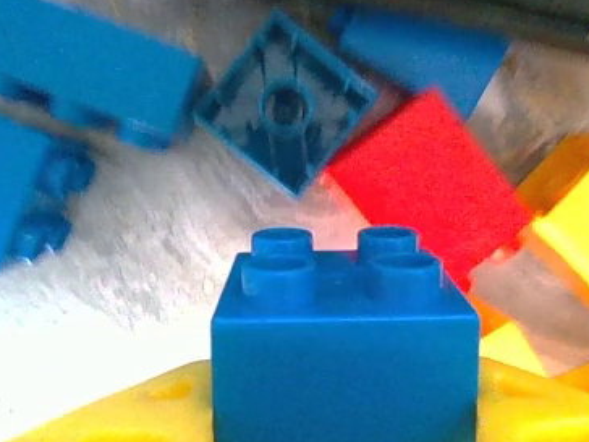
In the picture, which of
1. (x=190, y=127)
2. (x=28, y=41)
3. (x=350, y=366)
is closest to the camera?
(x=350, y=366)

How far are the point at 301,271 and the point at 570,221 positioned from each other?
0.296 ft

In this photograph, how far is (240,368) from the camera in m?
0.074

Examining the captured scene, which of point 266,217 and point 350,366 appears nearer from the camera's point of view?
point 350,366

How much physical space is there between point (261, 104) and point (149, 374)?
0.079m

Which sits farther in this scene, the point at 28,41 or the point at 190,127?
the point at 190,127

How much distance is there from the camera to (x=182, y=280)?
0.566 feet

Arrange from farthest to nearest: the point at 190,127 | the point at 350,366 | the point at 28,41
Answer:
the point at 190,127
the point at 28,41
the point at 350,366

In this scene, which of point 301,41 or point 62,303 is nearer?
point 301,41

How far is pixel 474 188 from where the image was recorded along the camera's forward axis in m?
0.141

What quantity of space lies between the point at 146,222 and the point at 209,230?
0.017m

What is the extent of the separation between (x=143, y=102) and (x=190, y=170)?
35mm

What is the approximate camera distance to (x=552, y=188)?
15.3 cm

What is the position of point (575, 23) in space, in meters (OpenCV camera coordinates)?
(0.064, -0.045, 0.137)

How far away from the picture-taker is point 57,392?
17.4cm

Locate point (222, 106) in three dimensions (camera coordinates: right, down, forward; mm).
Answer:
(-17, -27, 150)

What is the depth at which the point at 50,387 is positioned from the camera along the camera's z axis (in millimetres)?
174

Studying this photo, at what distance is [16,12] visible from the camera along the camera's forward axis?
0.441 ft

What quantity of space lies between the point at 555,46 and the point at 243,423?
0.376ft

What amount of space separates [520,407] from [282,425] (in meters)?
0.027

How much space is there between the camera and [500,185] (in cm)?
14.1

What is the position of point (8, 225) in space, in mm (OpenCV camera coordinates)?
(-60, 1, 138)

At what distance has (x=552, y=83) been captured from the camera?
17.1cm
